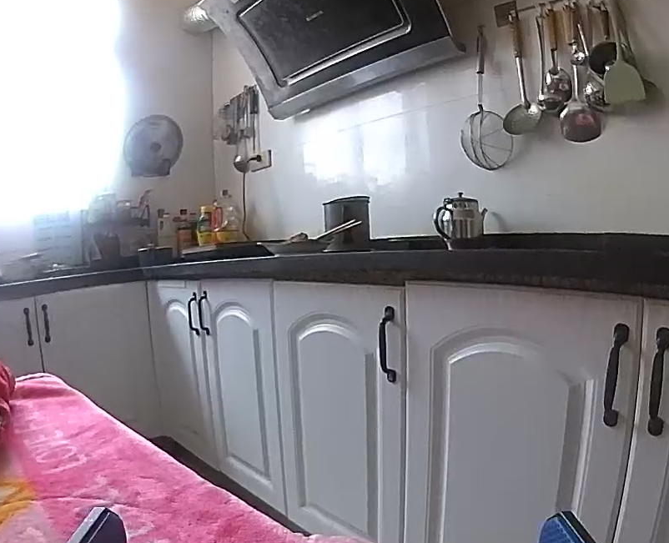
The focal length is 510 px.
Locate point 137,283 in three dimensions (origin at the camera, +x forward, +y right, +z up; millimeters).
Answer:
(1760, -709, -22)

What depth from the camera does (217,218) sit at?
209.3cm

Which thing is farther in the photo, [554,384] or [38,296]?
[38,296]

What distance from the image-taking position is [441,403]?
2.545ft

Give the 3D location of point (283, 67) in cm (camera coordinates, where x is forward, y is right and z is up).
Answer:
(182.4, -18.8, 77.9)

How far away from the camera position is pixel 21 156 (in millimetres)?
1977

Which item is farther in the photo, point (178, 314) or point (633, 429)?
point (178, 314)

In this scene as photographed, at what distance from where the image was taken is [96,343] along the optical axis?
5.412ft

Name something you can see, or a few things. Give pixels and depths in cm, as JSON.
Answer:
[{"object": "black counter", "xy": [630, 266], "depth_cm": 52.4}, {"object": "black range hood", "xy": [338, 7], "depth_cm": 146.7}]

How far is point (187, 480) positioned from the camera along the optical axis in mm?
402

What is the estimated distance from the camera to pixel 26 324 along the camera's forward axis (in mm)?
1491

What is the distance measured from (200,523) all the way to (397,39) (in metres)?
1.418

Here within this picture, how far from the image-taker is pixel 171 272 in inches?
61.46

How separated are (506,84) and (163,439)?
5.412ft

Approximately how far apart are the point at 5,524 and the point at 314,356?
0.758 meters

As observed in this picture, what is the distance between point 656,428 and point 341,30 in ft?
4.735

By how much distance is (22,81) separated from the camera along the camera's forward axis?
1.987 metres

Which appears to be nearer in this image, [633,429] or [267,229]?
[633,429]
